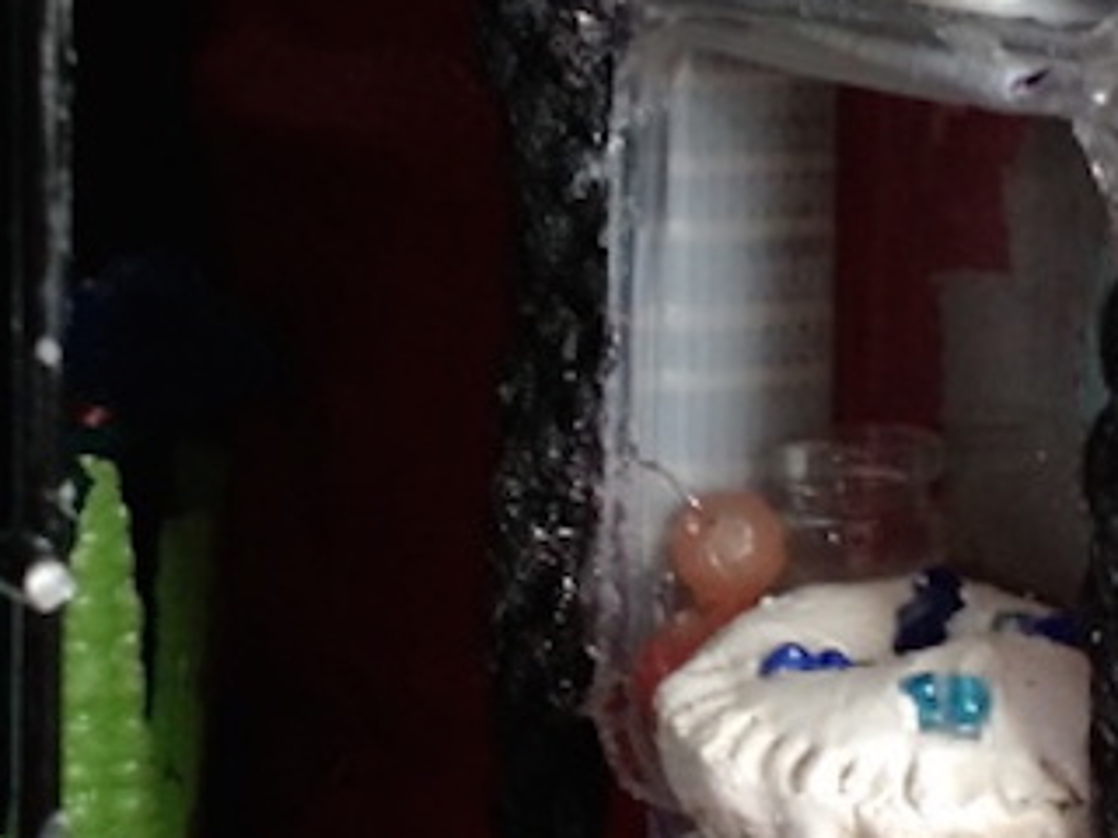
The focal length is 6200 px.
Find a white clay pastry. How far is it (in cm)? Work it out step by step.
Location: (889, 748)
Opposite edges: (658, 703), (1088, 783)
Apparent span = sqrt((1088 - 658)**2 + (783 - 703)**2) = 437 px
Actual span ~ 2.7 cm
Distance from the camera = focal length * actual span / apparent span = 6200 * 2.7 / 437 = 38.3 cm
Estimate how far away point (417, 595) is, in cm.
47.4
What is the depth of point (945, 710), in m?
0.39
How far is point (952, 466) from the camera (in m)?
0.43
